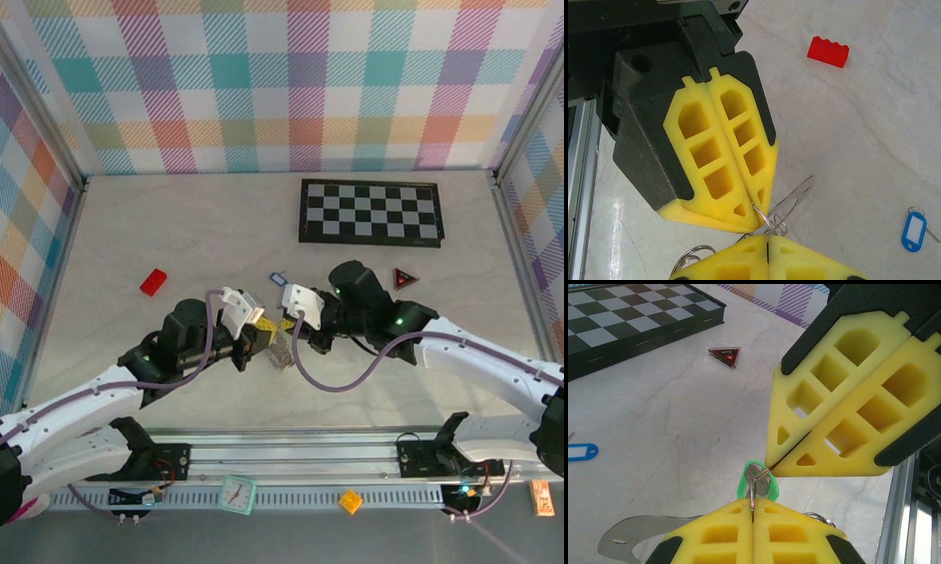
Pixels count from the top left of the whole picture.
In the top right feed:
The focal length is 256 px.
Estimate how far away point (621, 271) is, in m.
0.240
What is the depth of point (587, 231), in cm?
25.6
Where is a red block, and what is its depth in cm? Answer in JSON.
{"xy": [829, 51], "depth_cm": 41.5}
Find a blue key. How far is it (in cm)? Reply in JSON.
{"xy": [913, 231], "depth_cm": 29.4}
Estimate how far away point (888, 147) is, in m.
0.354
